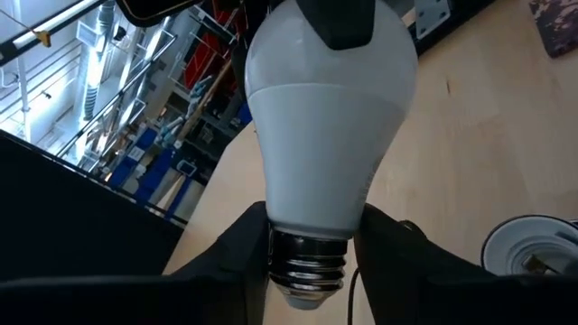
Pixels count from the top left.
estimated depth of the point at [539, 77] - 10 in
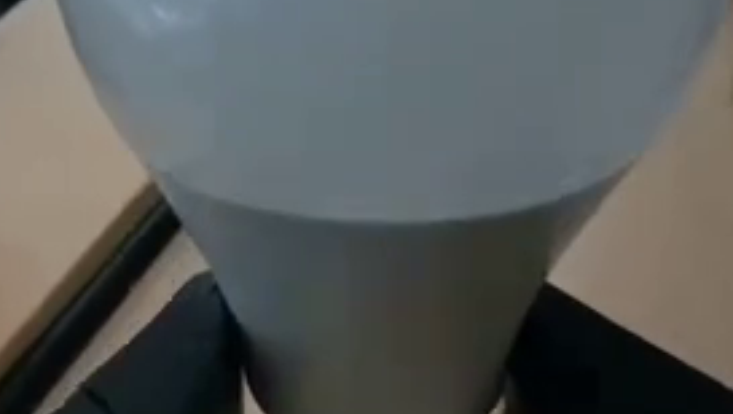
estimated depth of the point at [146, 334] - 3 in
